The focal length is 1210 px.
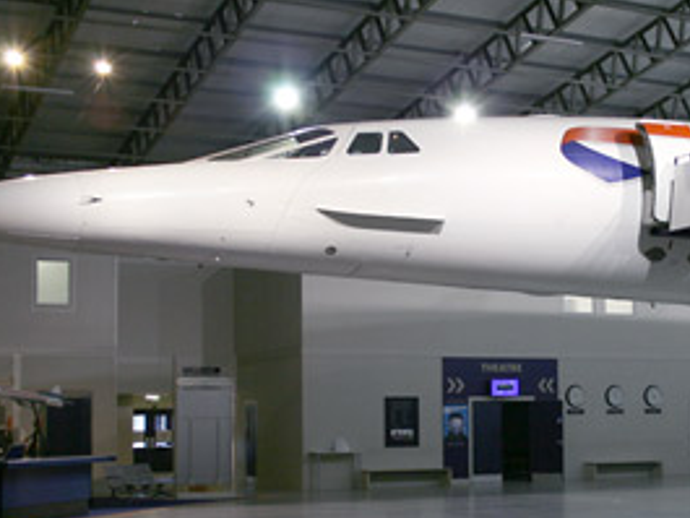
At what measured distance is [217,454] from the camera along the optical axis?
68.9 ft

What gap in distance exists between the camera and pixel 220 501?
19518 mm

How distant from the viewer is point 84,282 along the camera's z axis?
2378 cm

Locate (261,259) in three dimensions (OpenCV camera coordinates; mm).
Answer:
(-682, 0, 10196)

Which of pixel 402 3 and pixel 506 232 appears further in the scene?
pixel 402 3

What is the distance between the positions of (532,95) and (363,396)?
8844mm

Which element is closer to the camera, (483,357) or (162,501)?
(162,501)

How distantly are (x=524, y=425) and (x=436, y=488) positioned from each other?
12.5 feet

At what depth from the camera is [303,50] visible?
24.0 meters

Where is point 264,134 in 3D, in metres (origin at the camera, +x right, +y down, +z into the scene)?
(-1.86, -2.92, 28.76)

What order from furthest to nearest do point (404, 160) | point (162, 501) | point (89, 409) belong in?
1. point (89, 409)
2. point (162, 501)
3. point (404, 160)

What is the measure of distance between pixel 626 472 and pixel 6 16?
47.1 ft

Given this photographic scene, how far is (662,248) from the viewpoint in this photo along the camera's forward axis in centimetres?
1133

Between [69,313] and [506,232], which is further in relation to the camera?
[69,313]

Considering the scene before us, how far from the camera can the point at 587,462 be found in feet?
76.6

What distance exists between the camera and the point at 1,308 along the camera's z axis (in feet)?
76.2

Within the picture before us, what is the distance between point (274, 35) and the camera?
23.0 meters

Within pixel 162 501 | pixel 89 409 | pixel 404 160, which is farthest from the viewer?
pixel 89 409

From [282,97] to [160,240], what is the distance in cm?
1615

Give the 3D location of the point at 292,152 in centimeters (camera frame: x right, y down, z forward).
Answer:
(-44, -92, 1053)

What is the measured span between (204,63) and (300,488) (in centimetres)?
843

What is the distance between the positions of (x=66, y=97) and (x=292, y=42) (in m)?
5.64

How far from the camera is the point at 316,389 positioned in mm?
21957
